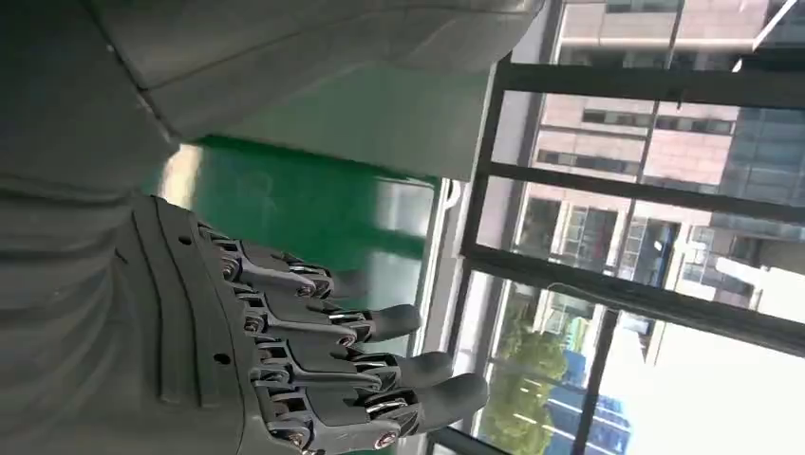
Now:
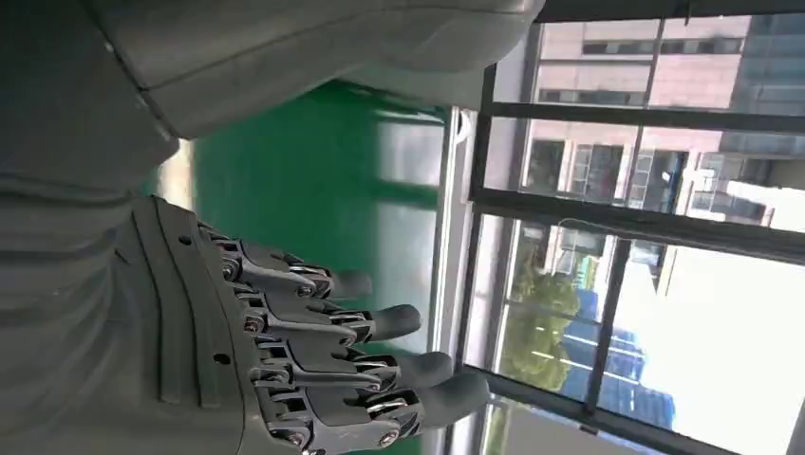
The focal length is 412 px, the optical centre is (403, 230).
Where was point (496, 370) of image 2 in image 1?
[475, 429]
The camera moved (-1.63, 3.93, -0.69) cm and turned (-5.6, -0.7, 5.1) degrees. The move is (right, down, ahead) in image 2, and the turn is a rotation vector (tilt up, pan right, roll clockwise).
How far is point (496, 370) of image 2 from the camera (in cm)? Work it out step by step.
Match in image 1: (475, 429)
Lens distortion: small
With the camera's turn undone = (475, 429) rotated by (5.6, 0.7, -5.1) degrees = (492, 375)
Disparity in y = 375 - 370 = 5 px, too small to triangulate
Estimated depth ~ 267.2 cm
